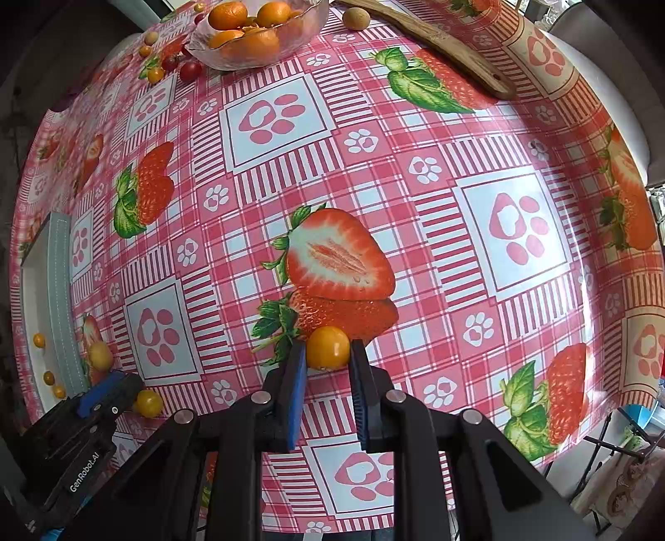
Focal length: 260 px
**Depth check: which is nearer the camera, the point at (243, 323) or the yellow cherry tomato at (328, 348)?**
The yellow cherry tomato at (328, 348)

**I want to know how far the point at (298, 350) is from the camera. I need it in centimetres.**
10.6 centimetres

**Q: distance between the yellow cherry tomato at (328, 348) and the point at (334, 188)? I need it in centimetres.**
8.5 centimetres

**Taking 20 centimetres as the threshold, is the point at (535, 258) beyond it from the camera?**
No

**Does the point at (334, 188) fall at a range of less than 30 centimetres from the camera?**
Yes

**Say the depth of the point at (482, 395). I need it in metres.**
0.116 metres

